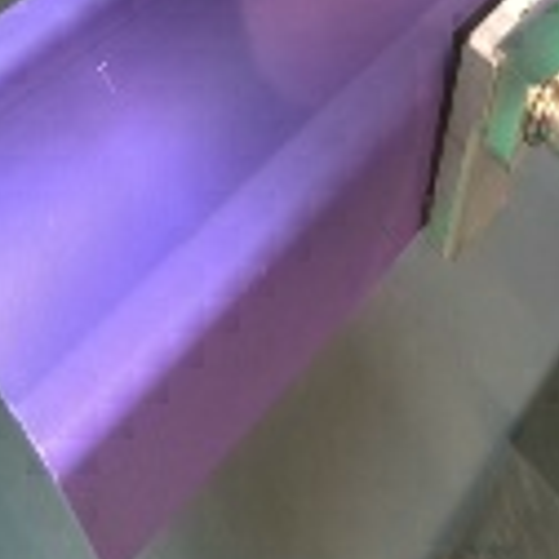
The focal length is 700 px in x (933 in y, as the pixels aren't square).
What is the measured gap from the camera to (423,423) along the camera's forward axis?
0.30 metres

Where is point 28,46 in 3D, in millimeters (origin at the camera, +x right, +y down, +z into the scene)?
(-43, -30, 120)

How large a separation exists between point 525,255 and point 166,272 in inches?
10.52

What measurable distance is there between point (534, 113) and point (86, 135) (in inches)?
3.02

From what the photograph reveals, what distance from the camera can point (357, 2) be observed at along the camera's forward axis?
0.14 meters

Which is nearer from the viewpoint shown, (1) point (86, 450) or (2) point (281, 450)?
(1) point (86, 450)

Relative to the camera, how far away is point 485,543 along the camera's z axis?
0.28 m

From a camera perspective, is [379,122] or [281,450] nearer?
[379,122]

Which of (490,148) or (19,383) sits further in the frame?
(490,148)

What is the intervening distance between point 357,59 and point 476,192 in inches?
1.26

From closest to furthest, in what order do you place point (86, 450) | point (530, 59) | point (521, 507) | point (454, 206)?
point (86, 450)
point (530, 59)
point (454, 206)
point (521, 507)

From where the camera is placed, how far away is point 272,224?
0.355ft

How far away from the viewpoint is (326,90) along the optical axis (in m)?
0.12

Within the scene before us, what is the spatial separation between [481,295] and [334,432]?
88 millimetres

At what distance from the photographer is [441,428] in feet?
0.98

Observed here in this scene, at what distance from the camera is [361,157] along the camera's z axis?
115 millimetres

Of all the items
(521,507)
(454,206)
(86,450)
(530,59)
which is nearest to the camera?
(86,450)

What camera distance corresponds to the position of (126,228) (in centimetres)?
10.7

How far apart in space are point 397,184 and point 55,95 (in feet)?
0.20

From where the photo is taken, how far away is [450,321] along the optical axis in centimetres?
31.9

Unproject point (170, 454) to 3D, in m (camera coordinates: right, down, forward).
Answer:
(-0.017, 0.021, 0.112)

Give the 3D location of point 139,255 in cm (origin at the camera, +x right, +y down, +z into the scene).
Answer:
(-2.1, -0.3, 10.6)
